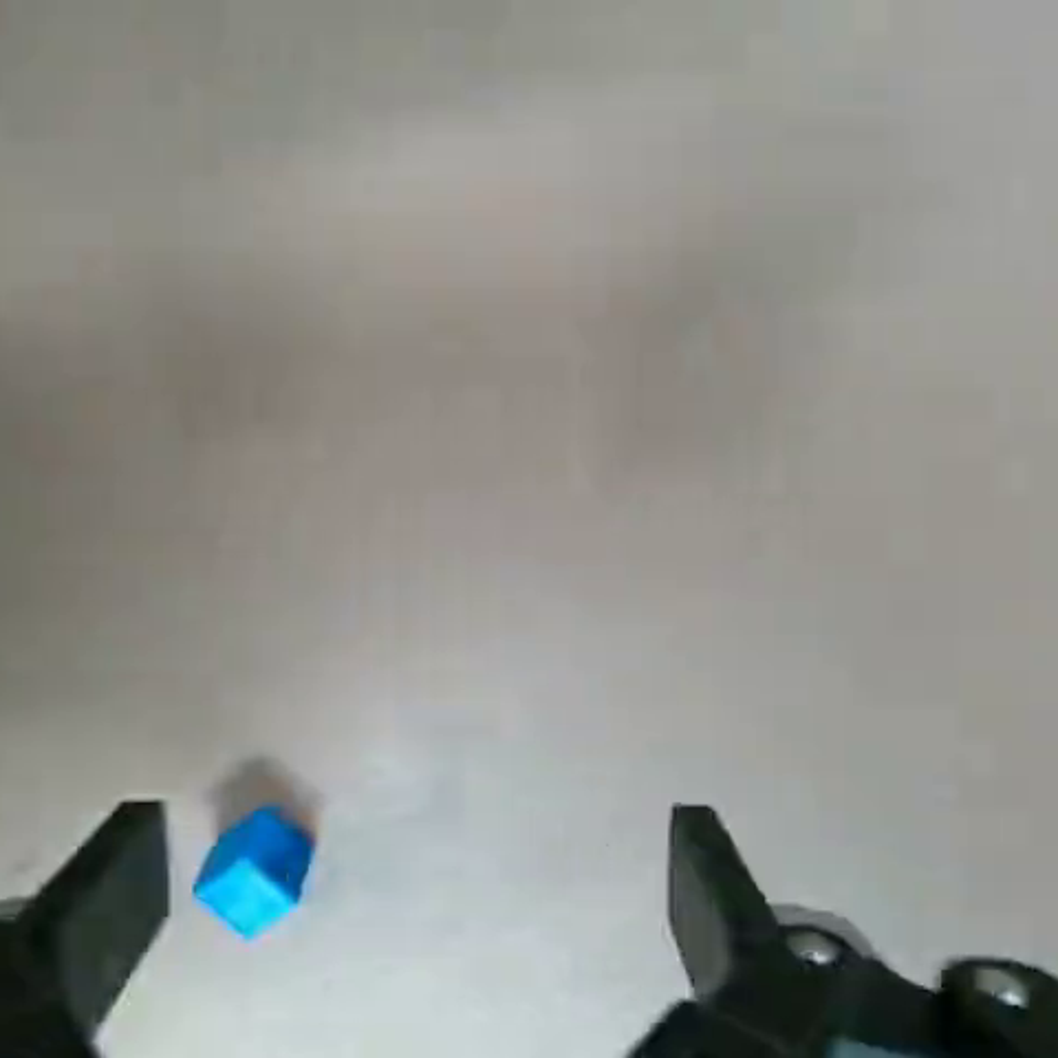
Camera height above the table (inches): 7
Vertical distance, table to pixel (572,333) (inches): 0
